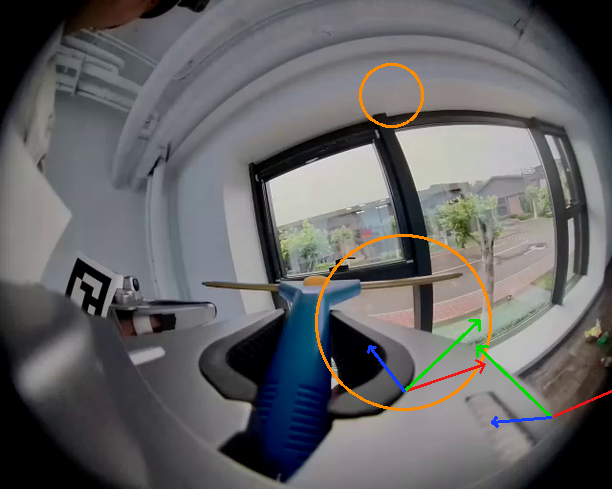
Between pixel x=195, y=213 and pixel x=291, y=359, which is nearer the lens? Pixel x=291, y=359
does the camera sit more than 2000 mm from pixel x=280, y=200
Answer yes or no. No
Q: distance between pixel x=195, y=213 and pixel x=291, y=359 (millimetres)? 1057 mm
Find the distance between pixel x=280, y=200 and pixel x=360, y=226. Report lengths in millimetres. 571 mm
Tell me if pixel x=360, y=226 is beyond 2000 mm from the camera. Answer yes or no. No
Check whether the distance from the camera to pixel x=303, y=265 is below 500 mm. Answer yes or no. No
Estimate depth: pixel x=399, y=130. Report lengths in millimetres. 640 mm
